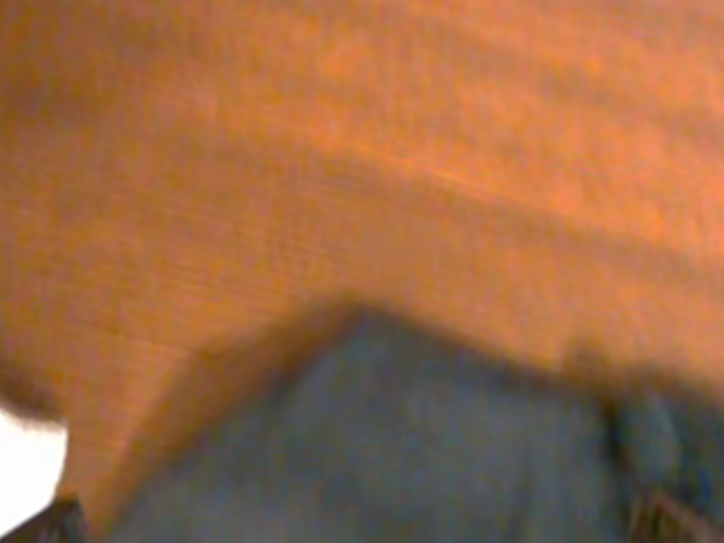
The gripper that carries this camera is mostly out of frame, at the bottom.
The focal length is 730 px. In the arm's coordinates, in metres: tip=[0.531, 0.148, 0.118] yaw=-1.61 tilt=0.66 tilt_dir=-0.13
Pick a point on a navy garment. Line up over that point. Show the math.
Navy garment: pixel (378, 535)
Spot straight below the gripper: (327, 471)
Error right in the picture ≈ 0.016 m
Error up in the picture ≈ -0.018 m
Picture right, in the arm's axes = (cos(yaw), sin(yaw)) = (cos(-1.61), sin(-1.61)) = (-0.039, -0.999)
Picture up, in the arm's axes = (-sin(yaw), cos(yaw)) = (0.999, -0.039)
Move = error right · picture right + error up · picture up = 0.016 · (-0.039, -0.999) + (-0.018) · (0.999, -0.039) = (-0.019, -0.015) m
Target = tip + move = (0.531, 0.148) + (-0.019, -0.015) = (0.512, 0.133) m
Length of the move = √((-0.019)² + (-0.015)²) = 0.024 m
Already lined up (within 0.02 m)? 0.024 ≥ 0.02, so no
